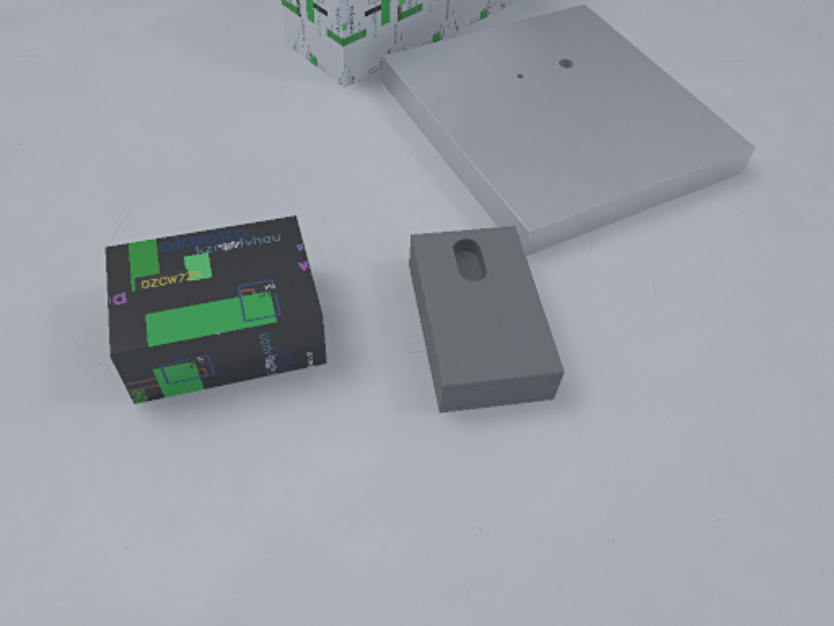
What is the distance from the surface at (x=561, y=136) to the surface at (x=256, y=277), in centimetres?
21.3 centimetres
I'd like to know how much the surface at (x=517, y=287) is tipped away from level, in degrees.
0°
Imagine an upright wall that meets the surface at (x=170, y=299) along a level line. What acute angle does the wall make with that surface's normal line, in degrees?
0°
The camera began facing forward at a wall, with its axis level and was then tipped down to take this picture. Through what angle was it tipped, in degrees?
52°
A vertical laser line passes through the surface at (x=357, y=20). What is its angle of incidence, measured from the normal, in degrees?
90°
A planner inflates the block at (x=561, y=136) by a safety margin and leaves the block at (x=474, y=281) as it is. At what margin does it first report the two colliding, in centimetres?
0.7 centimetres
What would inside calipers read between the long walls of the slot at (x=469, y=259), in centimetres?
1.4 centimetres
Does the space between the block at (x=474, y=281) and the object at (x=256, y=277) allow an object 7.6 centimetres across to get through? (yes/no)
No
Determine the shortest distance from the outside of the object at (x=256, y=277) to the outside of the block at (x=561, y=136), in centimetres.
11.4 centimetres
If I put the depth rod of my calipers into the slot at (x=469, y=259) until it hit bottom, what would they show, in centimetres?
0.9 centimetres
